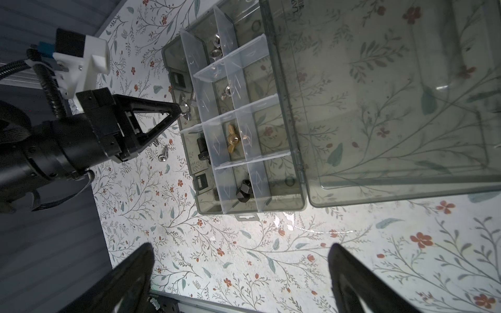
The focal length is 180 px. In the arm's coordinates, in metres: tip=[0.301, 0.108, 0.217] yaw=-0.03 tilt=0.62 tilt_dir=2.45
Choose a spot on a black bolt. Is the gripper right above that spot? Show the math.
Black bolt: pixel (204, 157)
Where the gripper would land: (298, 181)
Gap right in the picture ≈ -0.181 m
Gap up in the picture ≈ 0.017 m
Picture right, in the arm's axes = (cos(yaw), sin(yaw)) = (cos(-0.03), sin(-0.03)) = (1.000, -0.030)
Picture up, in the arm's axes = (-sin(yaw), cos(yaw)) = (0.030, 1.000)
Move = gap right × picture right + gap up × picture up = -0.181 × (1.000, -0.030) + 0.017 × (0.030, 1.000) = (-0.180, 0.022) m
New position = tip + move = (0.301, 0.108) + (-0.180, 0.022) = (0.121, 0.130) m
Distance to move = √((-0.180)² + 0.022²) = 0.181 m
Lined up (within 0.02 m)? 0.181 ≥ 0.02, so no
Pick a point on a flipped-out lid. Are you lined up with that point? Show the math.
Flipped-out lid: pixel (392, 70)
Where the gripper would land: (298, 181)
Gap right in the picture ≈ 0.097 m
Gap up in the picture ≈ 0.130 m
Picture right, in the arm's axes = (cos(yaw), sin(yaw)) = (cos(-0.03), sin(-0.03)) = (1.000, -0.030)
Picture up, in the arm's axes = (-sin(yaw), cos(yaw)) = (0.030, 1.000)
Move = gap right × picture right + gap up × picture up = 0.097 × (1.000, -0.030) + 0.130 × (0.030, 1.000) = (0.101, 0.127) m
New position = tip + move = (0.301, 0.108) + (0.101, 0.127) = (0.402, 0.235) m
Distance to move = √(0.101² + 0.127²) = 0.162 m
Lined up (within 0.02 m)? 0.162 ≥ 0.02, so no
